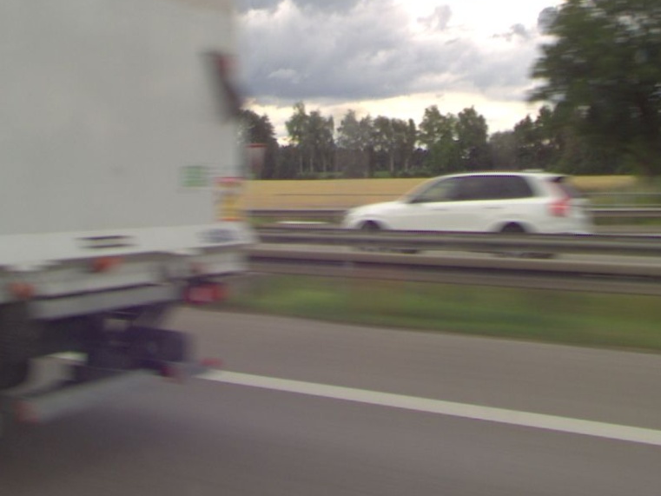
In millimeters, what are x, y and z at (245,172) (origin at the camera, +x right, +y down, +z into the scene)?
(-397, -341, 3963)

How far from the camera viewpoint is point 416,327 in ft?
30.6

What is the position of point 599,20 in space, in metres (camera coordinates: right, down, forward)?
(15.76, -12.83, 49.34)

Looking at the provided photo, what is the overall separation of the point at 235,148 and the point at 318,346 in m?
4.62

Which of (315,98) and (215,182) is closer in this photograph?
(215,182)

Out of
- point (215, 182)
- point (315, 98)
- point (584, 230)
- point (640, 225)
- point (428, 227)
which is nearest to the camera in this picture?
point (215, 182)

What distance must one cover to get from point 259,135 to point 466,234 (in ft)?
34.3

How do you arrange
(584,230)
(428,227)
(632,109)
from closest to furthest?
(584,230) → (428,227) → (632,109)

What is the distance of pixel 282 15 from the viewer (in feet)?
13.9

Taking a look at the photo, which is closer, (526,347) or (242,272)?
(242,272)

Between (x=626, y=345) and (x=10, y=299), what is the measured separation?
659cm

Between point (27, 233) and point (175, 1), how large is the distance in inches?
45.4

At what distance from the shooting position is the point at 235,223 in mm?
3908

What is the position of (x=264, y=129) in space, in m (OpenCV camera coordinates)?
(-0.32, -0.55, 4.11)

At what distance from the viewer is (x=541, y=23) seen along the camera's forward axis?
58.2 metres

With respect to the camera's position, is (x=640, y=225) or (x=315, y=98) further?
(x=640, y=225)

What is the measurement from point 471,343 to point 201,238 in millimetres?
5220

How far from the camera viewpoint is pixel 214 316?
144 inches

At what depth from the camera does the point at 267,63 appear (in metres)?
4.15

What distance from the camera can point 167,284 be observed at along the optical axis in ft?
11.2

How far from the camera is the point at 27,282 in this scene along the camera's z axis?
290cm

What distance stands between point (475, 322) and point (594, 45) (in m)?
43.2

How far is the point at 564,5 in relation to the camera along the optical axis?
54.0 meters
